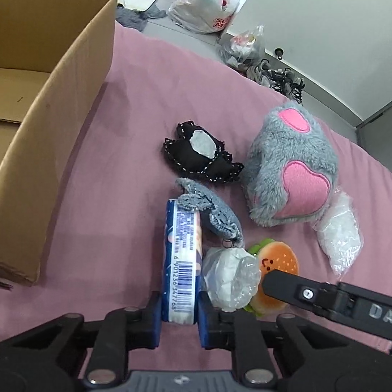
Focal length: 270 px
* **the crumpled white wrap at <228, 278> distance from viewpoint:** 0.160 m.
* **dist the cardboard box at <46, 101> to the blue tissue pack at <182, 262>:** 0.104 m.
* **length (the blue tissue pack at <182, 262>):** 0.064 m.
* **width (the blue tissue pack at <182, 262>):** 0.019 m.
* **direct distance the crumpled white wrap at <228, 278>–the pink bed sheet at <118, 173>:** 0.109 m.
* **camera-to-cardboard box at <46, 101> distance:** 0.095 m.
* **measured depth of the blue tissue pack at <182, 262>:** 0.142 m.
